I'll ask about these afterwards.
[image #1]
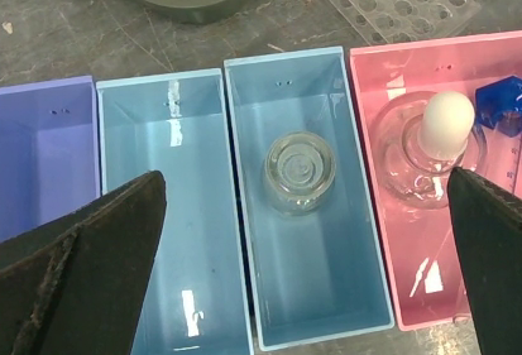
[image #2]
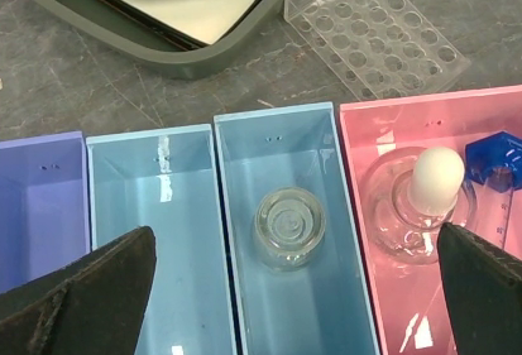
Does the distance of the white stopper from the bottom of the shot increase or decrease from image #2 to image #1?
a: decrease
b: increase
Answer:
b
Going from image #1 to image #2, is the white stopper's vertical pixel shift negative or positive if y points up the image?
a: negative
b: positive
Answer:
a
